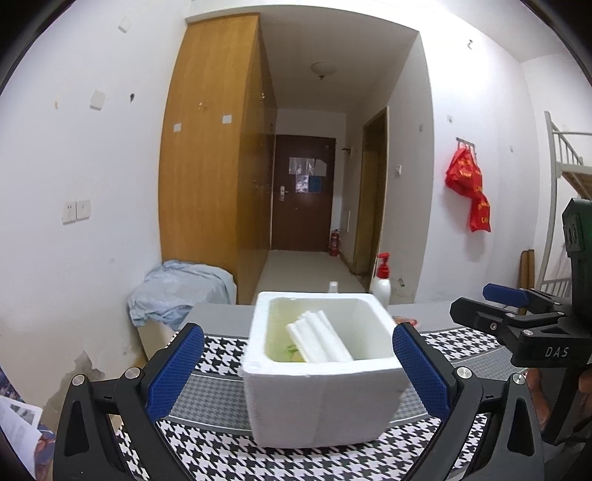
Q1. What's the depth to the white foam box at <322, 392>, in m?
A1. around 0.188 meters

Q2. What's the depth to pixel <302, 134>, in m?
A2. around 3.564 meters

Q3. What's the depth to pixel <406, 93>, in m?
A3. around 1.412 meters

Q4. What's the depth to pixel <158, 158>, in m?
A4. around 1.240 meters

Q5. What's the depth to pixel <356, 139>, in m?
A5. around 2.948 meters

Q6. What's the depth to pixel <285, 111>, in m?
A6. around 3.431 meters

